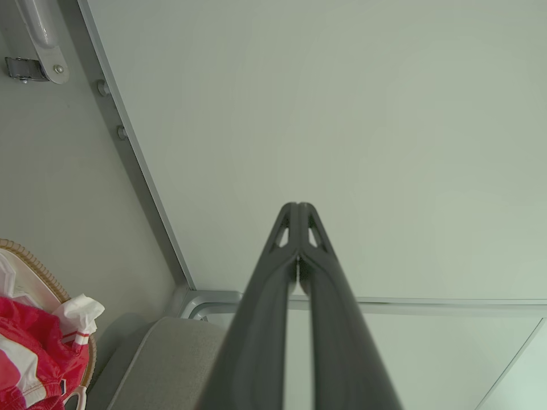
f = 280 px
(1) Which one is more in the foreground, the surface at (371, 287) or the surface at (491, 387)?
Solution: The surface at (371, 287)
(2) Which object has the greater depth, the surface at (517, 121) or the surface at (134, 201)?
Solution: The surface at (134, 201)
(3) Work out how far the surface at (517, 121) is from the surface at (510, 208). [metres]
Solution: About 0.218 meters
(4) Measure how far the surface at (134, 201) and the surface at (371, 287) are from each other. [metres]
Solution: About 0.737 meters
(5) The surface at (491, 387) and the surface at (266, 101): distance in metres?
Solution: About 1.434 meters
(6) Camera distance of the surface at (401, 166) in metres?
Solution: About 0.592 meters
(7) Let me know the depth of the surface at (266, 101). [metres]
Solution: About 0.562 meters
